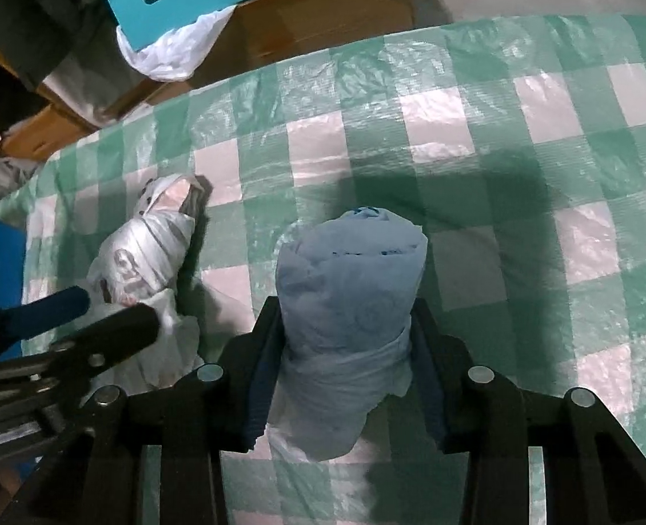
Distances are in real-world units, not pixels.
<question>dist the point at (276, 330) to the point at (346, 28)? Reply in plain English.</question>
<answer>From the point at (276, 330) to the point at (346, 28) it is 0.409 metres.</answer>
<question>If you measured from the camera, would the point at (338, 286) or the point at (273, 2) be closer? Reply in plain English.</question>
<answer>The nearer to the camera, of the point at (338, 286) and the point at (273, 2), is the point at (338, 286).</answer>
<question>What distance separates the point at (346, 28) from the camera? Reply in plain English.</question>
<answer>The estimated depth of the point at (346, 28) from the camera is 0.368 metres.</answer>
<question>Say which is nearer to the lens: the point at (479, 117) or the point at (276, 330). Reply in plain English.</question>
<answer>In this photo, of the point at (479, 117) and the point at (276, 330), the one closer to the camera is the point at (276, 330).</answer>
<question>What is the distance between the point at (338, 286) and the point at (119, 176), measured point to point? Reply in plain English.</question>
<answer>In the real scene, the point at (338, 286) and the point at (119, 176) are separated by 0.191 metres, point to point.</answer>
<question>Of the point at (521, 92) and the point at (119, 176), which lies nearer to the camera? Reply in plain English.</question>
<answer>Of the point at (521, 92) and the point at (119, 176), the lower depth value goes to the point at (521, 92).</answer>
